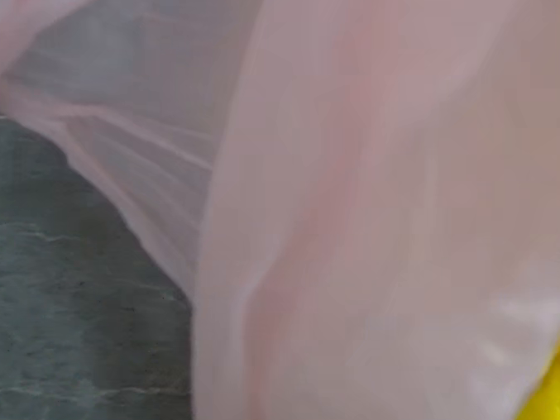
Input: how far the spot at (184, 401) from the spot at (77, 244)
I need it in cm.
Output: 4.3
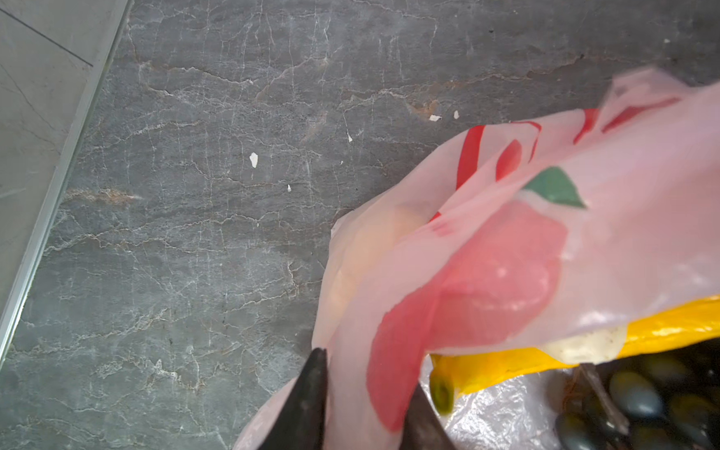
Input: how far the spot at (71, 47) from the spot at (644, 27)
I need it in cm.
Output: 47.6
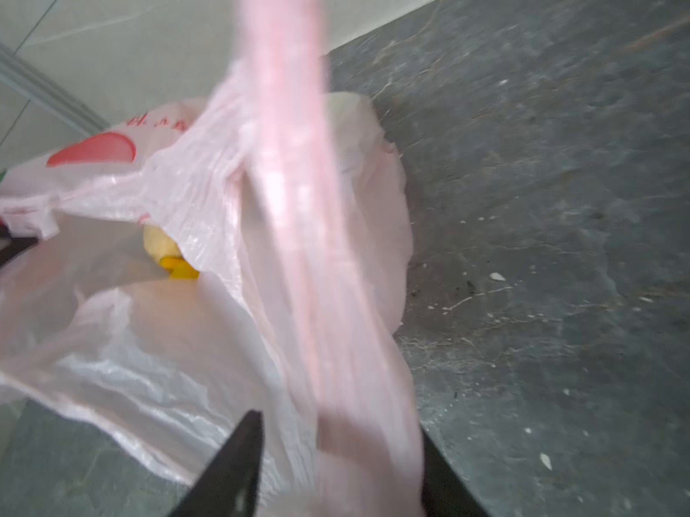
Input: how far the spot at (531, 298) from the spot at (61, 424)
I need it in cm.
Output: 60.1
